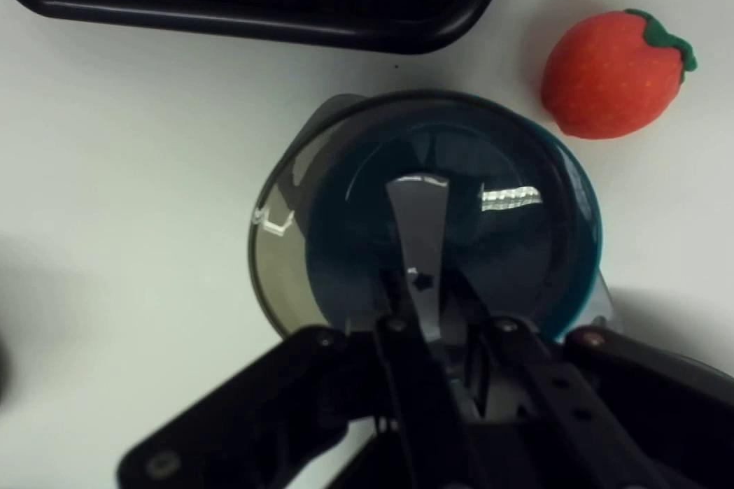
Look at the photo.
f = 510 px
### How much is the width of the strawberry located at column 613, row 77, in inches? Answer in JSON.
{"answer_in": 2.0}

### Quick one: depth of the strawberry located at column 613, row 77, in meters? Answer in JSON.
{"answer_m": 0.206}

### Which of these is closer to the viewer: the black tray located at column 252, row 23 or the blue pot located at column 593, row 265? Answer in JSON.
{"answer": "blue pot"}

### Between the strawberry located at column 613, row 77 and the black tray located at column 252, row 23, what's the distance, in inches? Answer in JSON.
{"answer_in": 6.3}

